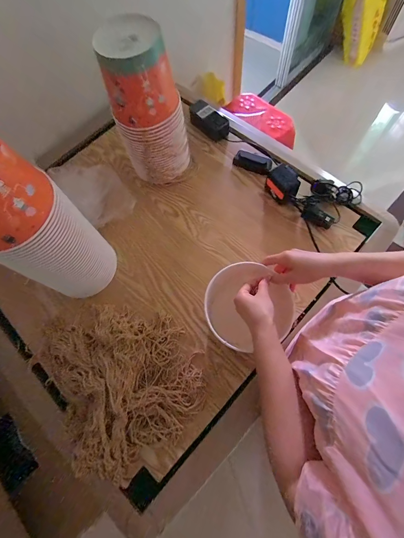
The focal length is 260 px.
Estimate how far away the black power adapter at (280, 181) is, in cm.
67.6
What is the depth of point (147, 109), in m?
0.549
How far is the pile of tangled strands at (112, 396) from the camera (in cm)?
54.1
